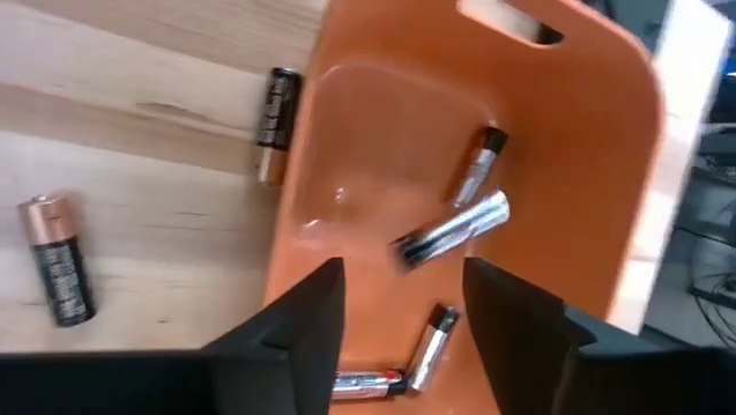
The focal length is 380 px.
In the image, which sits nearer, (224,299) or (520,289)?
(520,289)

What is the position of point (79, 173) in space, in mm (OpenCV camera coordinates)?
(-112, -13, 147)

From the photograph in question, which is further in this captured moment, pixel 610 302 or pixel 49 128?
pixel 610 302

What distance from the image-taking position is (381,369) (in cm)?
21.2

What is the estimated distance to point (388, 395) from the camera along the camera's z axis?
209 millimetres

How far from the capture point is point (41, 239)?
0.452 ft

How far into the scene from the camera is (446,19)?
0.141 meters

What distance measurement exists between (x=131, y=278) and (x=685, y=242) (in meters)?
2.106

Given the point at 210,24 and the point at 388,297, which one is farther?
the point at 388,297

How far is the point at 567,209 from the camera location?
0.612ft

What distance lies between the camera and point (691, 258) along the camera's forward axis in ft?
5.455

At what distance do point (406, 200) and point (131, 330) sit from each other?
0.461 ft

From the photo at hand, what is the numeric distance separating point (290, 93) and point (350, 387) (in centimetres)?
15.0

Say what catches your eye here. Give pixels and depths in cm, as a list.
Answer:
- orange bin (554,149): 19.6 cm

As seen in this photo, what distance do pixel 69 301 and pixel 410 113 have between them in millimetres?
166

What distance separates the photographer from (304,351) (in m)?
0.063

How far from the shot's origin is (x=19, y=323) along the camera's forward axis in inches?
5.82

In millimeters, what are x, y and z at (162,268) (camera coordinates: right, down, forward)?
(-89, 27, 164)
